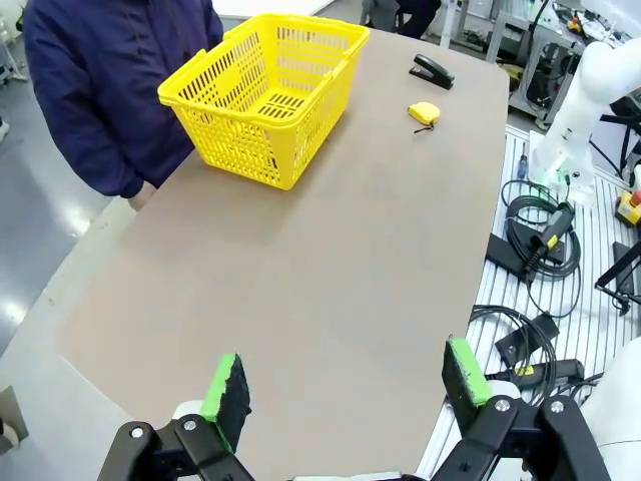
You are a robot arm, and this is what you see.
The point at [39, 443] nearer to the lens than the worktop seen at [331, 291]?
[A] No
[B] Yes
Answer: A
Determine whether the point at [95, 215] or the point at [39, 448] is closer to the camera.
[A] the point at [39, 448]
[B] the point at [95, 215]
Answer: A
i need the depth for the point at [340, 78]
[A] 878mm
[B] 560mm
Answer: B
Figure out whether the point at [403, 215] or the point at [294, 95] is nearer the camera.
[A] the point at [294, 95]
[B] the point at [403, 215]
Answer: B
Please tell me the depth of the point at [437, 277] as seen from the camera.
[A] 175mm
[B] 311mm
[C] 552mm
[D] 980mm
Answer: C
